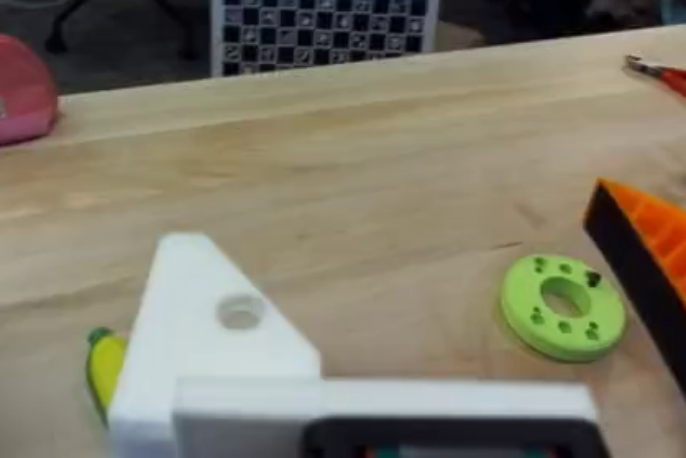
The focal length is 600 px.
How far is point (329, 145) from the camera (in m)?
0.61
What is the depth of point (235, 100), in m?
0.66
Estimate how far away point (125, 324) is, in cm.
43.5
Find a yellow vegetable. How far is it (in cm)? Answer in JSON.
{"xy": [107, 343], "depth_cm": 38.8}
